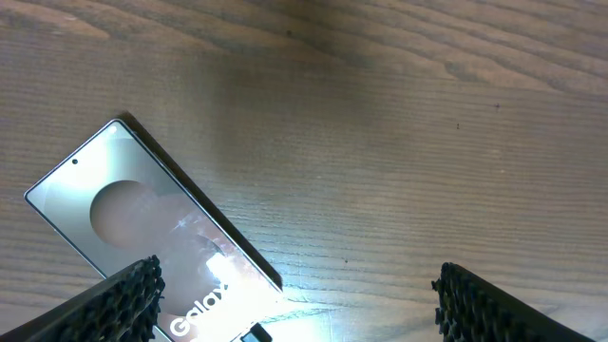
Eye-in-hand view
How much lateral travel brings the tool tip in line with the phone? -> Maybe 121 millimetres left.
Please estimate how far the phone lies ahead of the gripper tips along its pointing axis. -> Looks like 99 millimetres.
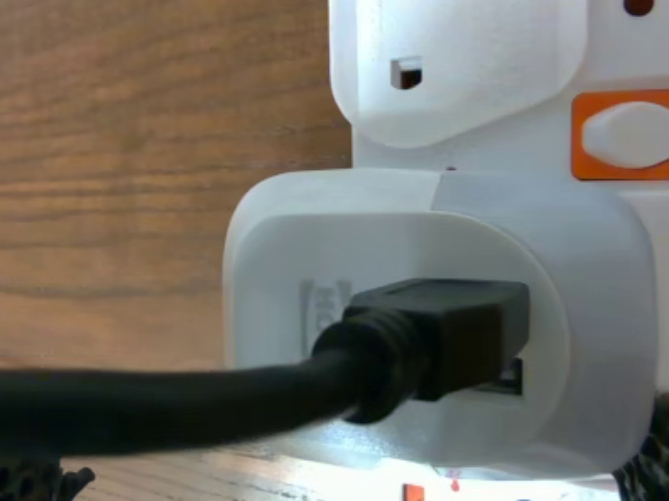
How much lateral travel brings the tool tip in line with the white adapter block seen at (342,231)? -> Maybe 5 millimetres right.
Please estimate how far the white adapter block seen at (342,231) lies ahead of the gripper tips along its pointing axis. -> Looks like 8 millimetres.
